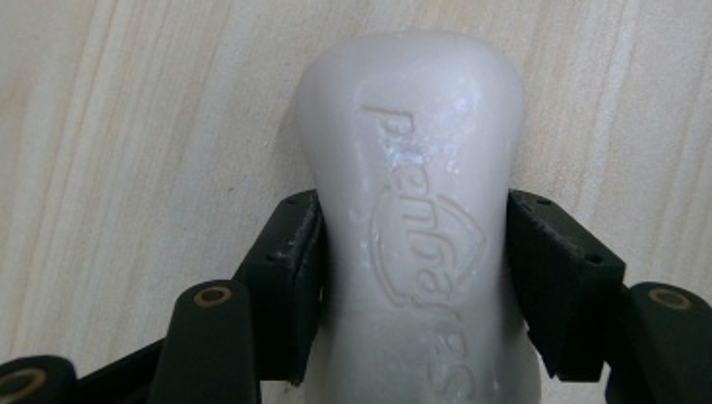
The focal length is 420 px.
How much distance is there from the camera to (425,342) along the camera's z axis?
75 millimetres

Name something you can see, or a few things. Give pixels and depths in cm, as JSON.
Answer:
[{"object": "bench", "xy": [111, 109], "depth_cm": 11.9}, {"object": "soap", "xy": [416, 226], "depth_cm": 7.7}]

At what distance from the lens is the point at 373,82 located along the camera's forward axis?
0.263 ft

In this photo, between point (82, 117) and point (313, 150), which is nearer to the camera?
point (313, 150)

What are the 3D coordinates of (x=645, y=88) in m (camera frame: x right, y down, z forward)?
(0.077, -0.030, 0.108)

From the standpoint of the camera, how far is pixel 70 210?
0.391 ft

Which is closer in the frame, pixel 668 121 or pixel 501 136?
pixel 501 136

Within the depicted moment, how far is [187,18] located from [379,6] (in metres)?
0.054

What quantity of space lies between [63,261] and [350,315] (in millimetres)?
88

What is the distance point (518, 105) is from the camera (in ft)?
0.279

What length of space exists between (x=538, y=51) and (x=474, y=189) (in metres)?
0.056

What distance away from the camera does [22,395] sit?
0.053 metres

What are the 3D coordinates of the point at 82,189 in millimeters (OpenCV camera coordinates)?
(-75, -3, 119)

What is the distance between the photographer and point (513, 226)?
87 mm

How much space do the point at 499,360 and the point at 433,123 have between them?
4.6 cm

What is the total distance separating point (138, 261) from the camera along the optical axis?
0.117m

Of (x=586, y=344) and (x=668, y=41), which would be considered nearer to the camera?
(x=586, y=344)

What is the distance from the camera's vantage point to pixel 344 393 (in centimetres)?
7.8
